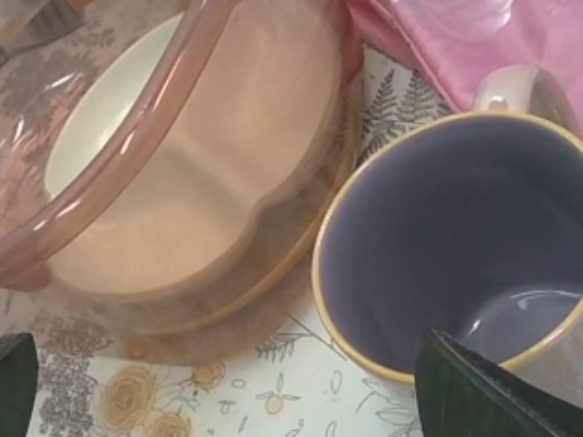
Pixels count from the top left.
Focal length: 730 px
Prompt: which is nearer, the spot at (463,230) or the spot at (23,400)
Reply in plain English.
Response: Looks like the spot at (23,400).

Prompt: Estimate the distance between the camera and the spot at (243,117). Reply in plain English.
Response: Maybe 316mm.

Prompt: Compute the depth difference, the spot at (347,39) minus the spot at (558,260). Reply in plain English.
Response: 134mm.

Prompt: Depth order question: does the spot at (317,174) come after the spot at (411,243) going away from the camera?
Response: yes

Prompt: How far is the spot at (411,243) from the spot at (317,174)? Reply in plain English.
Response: Estimated: 117mm.

